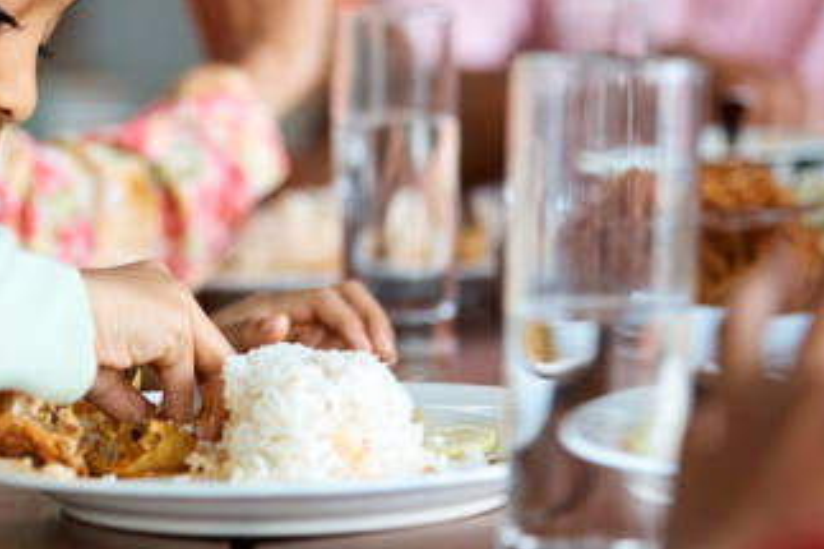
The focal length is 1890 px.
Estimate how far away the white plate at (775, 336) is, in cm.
114.8
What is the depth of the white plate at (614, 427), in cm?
74.5
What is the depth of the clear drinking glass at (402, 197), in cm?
154.4
